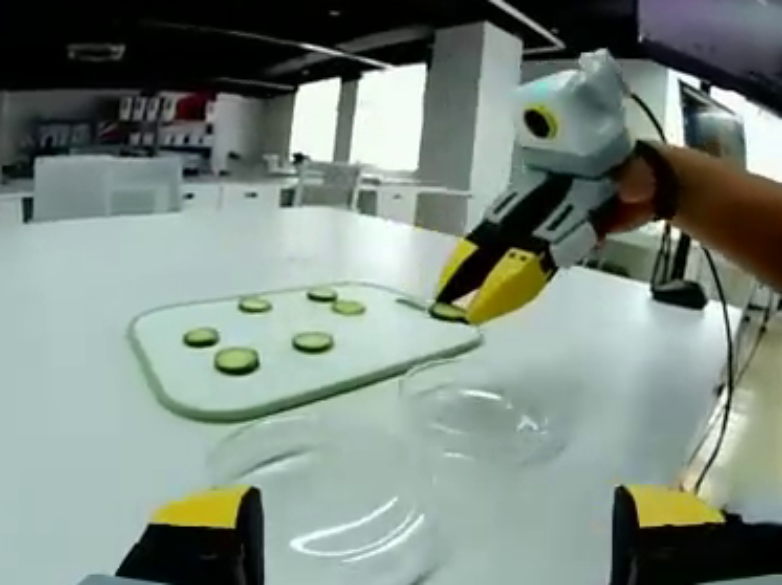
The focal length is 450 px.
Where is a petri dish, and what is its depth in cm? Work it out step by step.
Position in the image: (474, 412)
Endpoints: (400, 399), (564, 426)
Span in the image = √((564 - 400)² + (426 - 399)²) = 166 px
Physical span ≈ 10.8 cm
Depth = focal length · physical span / span in the image = 450 · 10.8 / 166 = 29.3 cm
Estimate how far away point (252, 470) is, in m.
0.190
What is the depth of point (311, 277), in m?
0.548
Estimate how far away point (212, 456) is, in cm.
19.4
